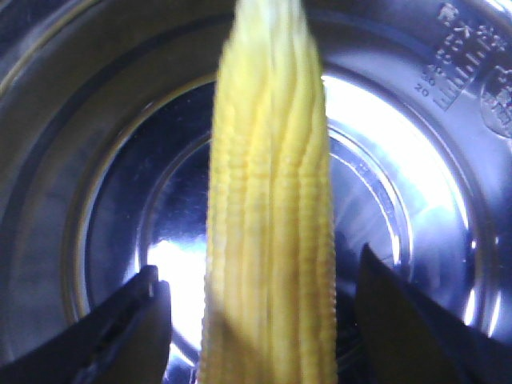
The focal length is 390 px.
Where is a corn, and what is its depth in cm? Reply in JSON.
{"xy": [269, 323], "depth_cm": 10.0}
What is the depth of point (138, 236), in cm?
18.5
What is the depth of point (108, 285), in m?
0.176
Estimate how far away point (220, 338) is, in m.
0.103
